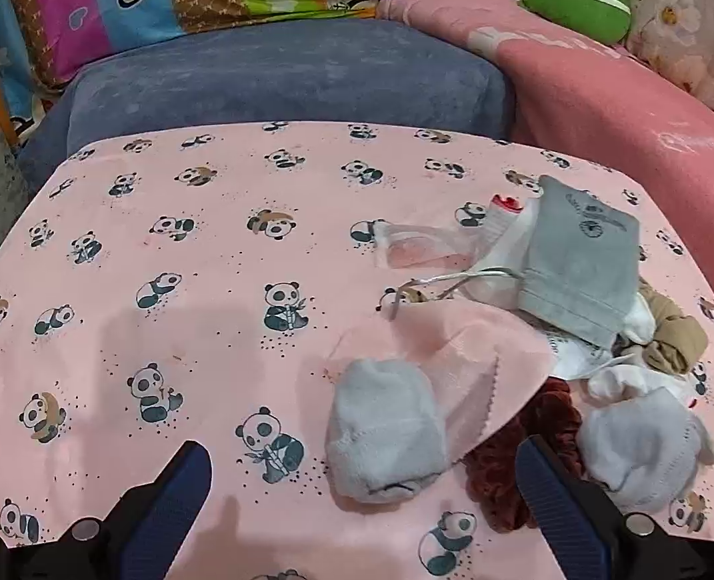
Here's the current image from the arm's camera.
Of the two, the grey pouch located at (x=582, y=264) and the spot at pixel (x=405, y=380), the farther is the grey pouch located at (x=582, y=264).
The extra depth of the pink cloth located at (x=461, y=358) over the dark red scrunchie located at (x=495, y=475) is 1.2 inches.
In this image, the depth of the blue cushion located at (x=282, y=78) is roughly 19.4 inches.
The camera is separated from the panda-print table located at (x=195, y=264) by 10.0 inches.
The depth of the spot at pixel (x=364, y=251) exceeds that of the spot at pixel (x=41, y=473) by 4.5 inches.
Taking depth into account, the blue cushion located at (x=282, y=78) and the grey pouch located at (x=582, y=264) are 17.8 inches apart.
